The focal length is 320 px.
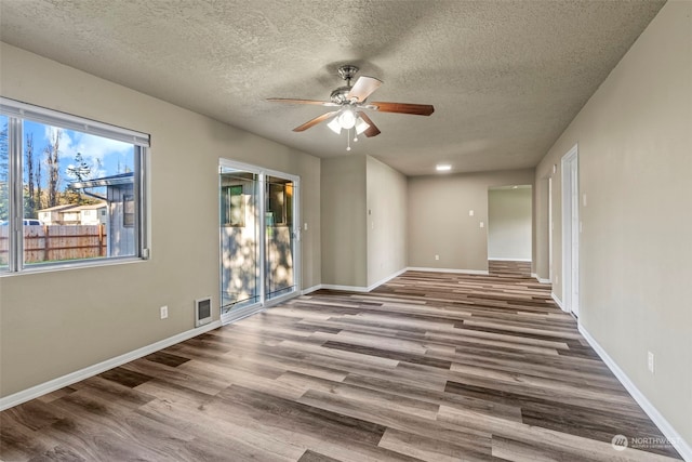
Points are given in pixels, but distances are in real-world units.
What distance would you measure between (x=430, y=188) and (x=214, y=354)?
663 cm

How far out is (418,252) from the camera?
8.42 metres

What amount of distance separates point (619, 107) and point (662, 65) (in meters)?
0.70

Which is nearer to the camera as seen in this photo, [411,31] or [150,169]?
[411,31]

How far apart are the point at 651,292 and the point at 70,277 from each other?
416 centimetres

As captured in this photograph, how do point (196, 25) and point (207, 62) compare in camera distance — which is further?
point (207, 62)

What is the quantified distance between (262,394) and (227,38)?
8.30 feet

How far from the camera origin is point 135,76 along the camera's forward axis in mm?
2697

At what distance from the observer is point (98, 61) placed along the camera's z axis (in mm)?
2449

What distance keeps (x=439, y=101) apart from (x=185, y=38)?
7.67ft

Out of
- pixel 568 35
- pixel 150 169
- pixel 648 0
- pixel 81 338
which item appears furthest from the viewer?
pixel 150 169

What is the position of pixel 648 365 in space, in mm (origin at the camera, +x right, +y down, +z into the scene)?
(1951, 866, 2049)

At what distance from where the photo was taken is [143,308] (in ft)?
10.1

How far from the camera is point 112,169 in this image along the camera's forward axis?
9.49 ft

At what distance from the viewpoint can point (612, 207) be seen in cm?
261

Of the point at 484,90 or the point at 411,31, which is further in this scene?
the point at 484,90

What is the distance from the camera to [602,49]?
2277 millimetres

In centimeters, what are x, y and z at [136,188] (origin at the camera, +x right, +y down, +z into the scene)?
(-202, -41, 306)

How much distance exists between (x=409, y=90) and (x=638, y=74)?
1650mm

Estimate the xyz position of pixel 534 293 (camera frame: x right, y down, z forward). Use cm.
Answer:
(331, 110, 556)

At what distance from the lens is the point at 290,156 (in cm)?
525

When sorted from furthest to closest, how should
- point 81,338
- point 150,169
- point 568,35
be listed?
1. point 150,169
2. point 81,338
3. point 568,35

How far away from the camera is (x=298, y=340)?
11.2ft
